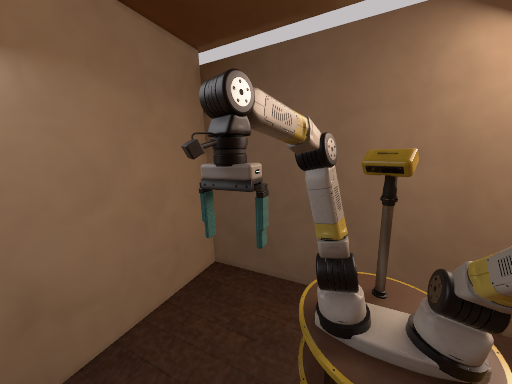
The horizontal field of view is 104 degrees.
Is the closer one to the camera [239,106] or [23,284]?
[239,106]

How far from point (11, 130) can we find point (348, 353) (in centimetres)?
186.5

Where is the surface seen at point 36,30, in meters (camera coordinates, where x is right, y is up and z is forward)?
(-1.262, 0.929, 1.146)

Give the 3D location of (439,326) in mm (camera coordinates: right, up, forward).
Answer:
(480, -352, 521)

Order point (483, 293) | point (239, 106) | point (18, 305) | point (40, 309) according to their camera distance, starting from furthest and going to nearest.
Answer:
point (40, 309) → point (18, 305) → point (483, 293) → point (239, 106)

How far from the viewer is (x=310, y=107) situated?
1.879m

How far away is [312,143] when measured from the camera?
20.35 inches

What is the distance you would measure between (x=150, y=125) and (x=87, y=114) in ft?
1.579

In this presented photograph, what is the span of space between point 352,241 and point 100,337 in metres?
2.274

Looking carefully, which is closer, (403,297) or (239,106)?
(239,106)

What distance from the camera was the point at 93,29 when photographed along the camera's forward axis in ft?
4.554

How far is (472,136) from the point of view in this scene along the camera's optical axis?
1.440m

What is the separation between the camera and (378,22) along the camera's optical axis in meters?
1.548

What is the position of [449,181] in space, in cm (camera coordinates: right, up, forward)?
(149.8, 8.1, 154.3)

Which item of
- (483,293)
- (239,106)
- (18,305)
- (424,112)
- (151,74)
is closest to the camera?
(239,106)

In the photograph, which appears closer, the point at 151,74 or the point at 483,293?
the point at 483,293

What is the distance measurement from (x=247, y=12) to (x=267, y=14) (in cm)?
17.5

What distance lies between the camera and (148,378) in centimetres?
135.8

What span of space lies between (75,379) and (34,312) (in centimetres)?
58.9

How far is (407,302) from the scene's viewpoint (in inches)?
30.42

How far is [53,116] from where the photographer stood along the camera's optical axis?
123.1 cm

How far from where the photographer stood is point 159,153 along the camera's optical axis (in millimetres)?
1912

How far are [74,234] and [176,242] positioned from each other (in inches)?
36.40
